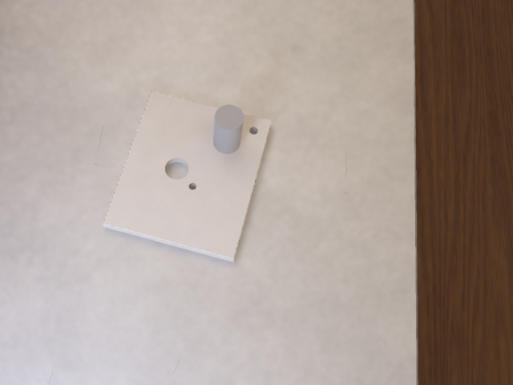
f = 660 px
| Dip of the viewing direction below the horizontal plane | 66 degrees |
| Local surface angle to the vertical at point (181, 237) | 90 degrees |
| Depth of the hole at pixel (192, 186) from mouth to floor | 7 millimetres |
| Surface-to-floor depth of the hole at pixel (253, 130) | 7 millimetres |
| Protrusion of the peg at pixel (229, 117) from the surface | 46 millimetres |
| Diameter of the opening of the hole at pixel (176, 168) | 22 millimetres |
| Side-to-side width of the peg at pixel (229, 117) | 26 millimetres |
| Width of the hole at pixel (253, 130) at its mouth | 8 millimetres |
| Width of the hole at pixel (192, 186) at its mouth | 7 millimetres |
